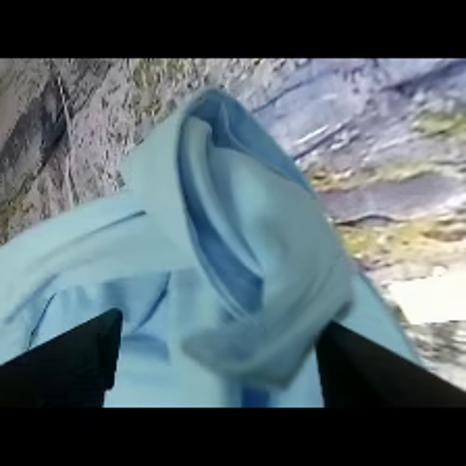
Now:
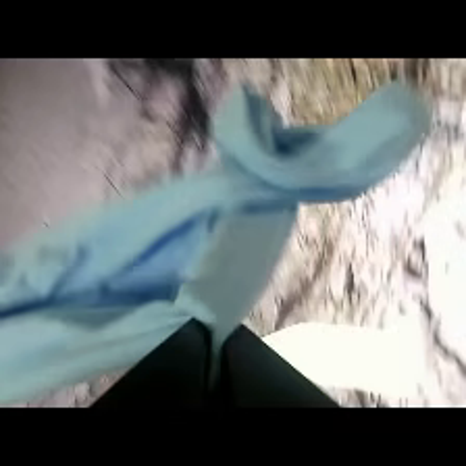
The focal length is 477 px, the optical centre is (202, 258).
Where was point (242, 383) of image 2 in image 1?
on the gripper
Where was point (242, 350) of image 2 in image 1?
on the gripper
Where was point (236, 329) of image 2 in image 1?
on the gripper
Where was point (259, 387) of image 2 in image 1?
on the gripper
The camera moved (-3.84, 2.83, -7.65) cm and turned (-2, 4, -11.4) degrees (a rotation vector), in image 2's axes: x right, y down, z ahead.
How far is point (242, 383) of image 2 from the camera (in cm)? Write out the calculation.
Same point in image 1: it moves with the camera, so can't triangulate
Depth ~ 11.1 cm
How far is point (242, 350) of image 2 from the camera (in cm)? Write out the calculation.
Same point in image 1: it moves with the camera, so can't triangulate
Depth ~ 12.8 cm
